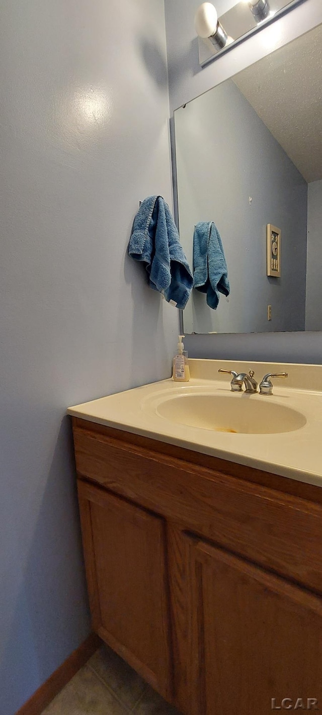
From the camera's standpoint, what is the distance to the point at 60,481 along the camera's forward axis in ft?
2.87

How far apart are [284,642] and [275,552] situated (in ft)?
0.57

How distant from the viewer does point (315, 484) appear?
46 centimetres

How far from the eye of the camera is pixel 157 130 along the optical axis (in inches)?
46.3

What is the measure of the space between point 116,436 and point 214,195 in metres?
0.99

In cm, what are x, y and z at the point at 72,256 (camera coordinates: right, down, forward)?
(-26, -29, 87)

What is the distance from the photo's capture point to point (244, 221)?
3.65 feet

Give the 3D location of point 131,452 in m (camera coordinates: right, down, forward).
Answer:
(-0.07, 0.23, 0.72)

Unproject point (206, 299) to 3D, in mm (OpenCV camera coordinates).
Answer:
(187, -242, 1252)

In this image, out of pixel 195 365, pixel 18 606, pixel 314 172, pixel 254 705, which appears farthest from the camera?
pixel 195 365

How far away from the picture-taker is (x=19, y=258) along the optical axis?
75 centimetres

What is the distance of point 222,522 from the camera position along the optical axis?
1.86ft

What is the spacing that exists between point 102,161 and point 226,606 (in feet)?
3.95

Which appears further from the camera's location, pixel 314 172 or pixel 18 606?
pixel 314 172

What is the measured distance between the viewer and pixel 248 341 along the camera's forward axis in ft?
3.74

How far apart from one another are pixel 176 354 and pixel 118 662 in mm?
1072

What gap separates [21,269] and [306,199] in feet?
2.90

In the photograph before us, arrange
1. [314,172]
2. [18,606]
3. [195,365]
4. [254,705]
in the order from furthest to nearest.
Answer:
[195,365]
[314,172]
[18,606]
[254,705]

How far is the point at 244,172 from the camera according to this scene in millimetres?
1101

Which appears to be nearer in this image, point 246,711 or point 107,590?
point 246,711

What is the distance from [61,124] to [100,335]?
0.59 m

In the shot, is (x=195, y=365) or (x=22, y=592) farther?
(x=195, y=365)

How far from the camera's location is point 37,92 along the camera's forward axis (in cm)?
77
